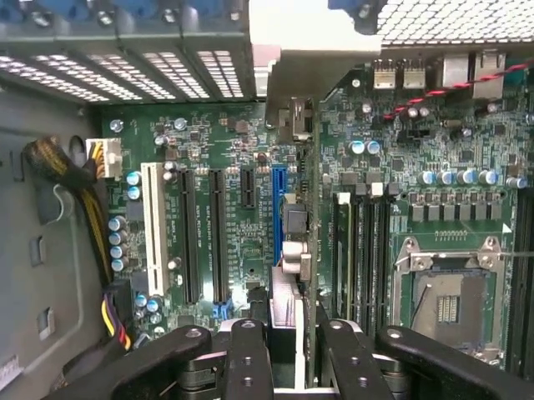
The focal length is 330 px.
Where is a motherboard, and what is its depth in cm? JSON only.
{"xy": [418, 187], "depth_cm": 21.8}
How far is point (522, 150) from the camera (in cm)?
21.5
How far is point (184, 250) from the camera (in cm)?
21.6
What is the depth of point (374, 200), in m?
0.214
